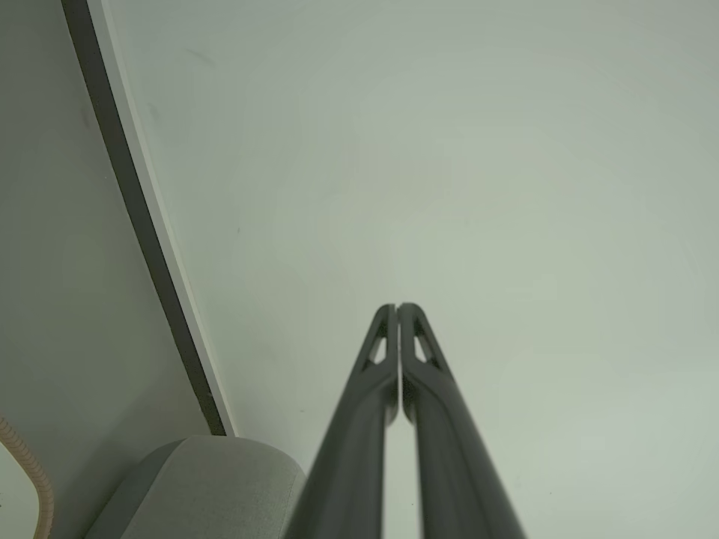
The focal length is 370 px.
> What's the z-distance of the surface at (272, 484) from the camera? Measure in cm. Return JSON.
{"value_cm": 61.1}
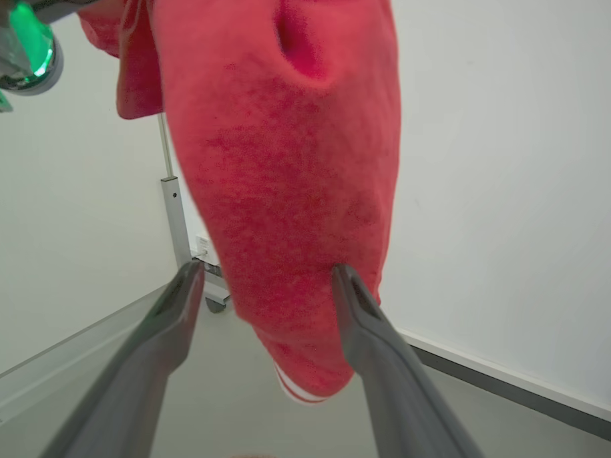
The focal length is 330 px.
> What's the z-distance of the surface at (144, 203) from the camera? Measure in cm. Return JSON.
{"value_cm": 77.0}
